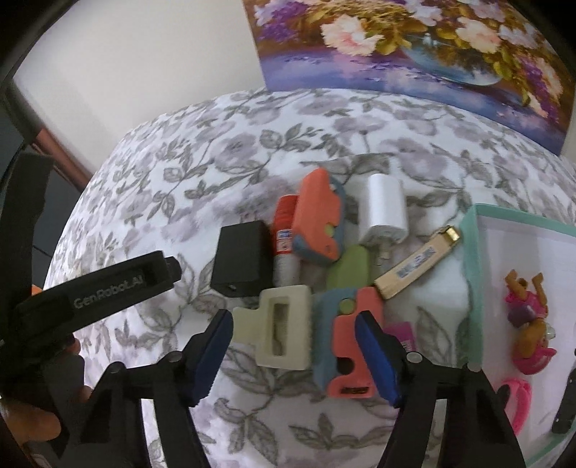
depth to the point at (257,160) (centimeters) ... 23.4
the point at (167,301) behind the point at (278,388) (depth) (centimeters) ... 4.8
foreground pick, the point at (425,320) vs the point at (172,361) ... point at (172,361)
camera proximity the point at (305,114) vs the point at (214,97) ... point at (305,114)
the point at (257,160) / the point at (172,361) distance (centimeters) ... 22.0
